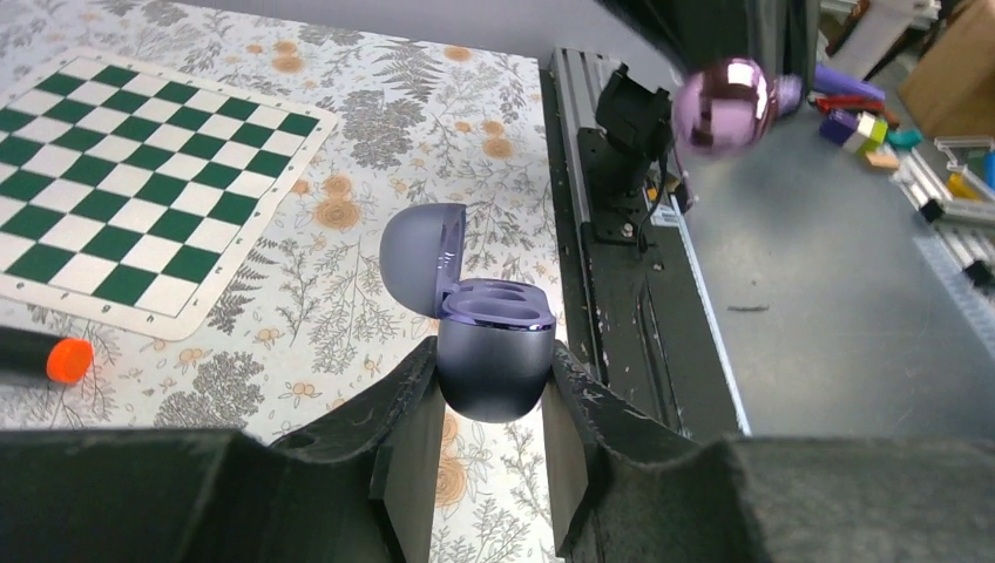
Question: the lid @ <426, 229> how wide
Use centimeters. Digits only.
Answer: 1.8

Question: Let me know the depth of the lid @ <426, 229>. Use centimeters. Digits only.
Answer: 11.0

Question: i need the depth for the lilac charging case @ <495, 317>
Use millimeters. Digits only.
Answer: 109

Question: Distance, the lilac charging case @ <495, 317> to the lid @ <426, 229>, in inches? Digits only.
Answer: 1.0

